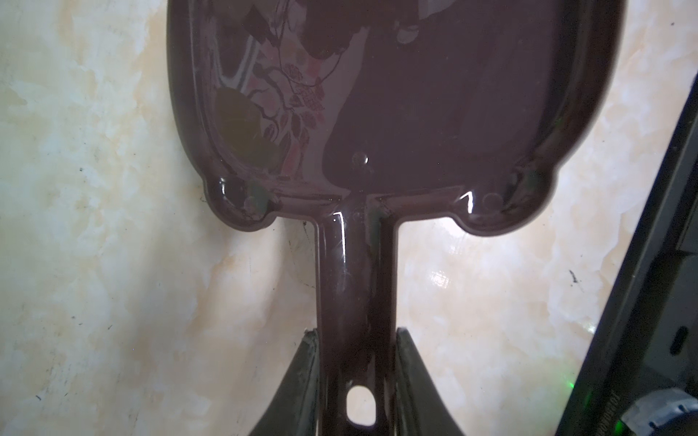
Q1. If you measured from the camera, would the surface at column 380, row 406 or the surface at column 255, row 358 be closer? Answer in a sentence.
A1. Of the surface at column 380, row 406 and the surface at column 255, row 358, the one in front from the camera's view is the surface at column 380, row 406.

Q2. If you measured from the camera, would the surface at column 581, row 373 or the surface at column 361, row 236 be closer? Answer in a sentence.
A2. Of the surface at column 581, row 373 and the surface at column 361, row 236, the one in front from the camera's view is the surface at column 361, row 236.

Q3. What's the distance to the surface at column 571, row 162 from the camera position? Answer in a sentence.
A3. Along the camera's viewing axis, the surface at column 571, row 162 is 5.5 in out.

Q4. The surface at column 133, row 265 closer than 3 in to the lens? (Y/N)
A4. N

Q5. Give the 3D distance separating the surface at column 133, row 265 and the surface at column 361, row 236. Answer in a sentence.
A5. As the crow flies, the surface at column 133, row 265 to the surface at column 361, row 236 is 5.9 in.

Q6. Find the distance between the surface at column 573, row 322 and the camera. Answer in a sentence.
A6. In camera coordinates, the surface at column 573, row 322 has a depth of 5.7 in.

